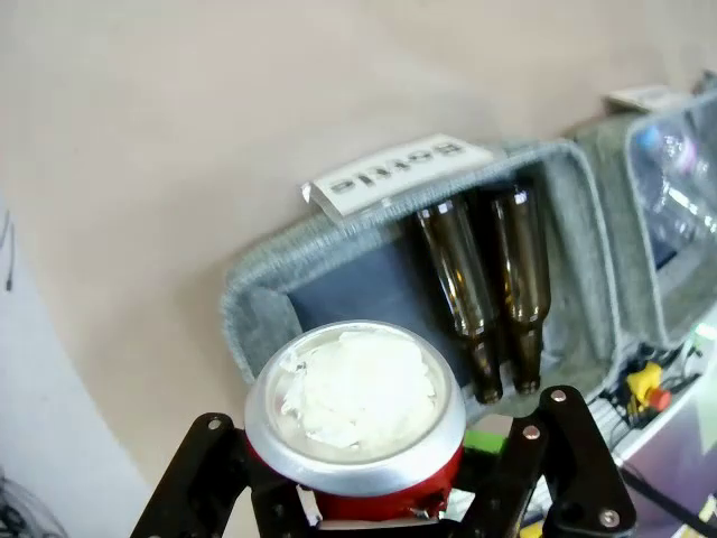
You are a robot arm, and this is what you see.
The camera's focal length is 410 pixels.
(1) Is pixel (317, 315) or is pixel (661, 381) the farther one from the camera?
A: pixel (317, 315)
B: pixel (661, 381)
Solution: B
(2) Would pixel (312, 253) be farther from the viewpoint than pixel (411, 219)?
A: Yes
B: No
Solution: B
(3) For this image, determine the depth of pixel (569, 363).
A: 193 mm
B: 54 mm
C: 102 mm
D: 365 mm
Solution: D
(4) Tell me the distance between the camera and pixel (562, 250).
A: 94 mm
B: 329 mm
C: 50 mm
D: 176 mm
Solution: B
(5) I'd like the distance from the camera to pixel (158, 455).
A: 90 mm
B: 294 mm
C: 162 mm
D: 532 mm
Solution: B
(6) Say how far pixel (317, 315) is from pixel (562, 250).
A: 220 mm
B: 384 mm
C: 671 mm
Solution: A
